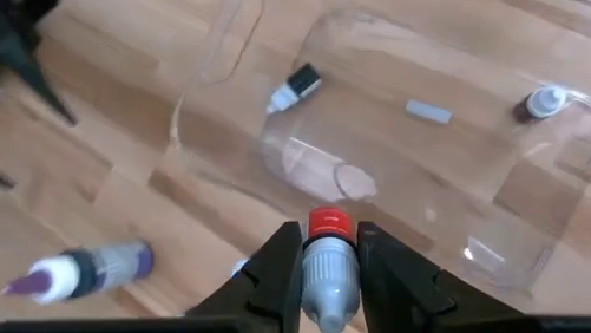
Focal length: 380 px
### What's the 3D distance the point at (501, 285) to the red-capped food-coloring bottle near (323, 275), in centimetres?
23.3 cm

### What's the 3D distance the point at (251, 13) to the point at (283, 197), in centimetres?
16.0 cm

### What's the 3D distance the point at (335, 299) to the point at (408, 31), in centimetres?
26.3 cm

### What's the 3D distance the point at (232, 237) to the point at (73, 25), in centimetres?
26.3 cm

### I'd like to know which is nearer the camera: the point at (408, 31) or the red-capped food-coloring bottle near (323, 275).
the red-capped food-coloring bottle near (323, 275)

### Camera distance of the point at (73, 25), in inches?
14.6 in

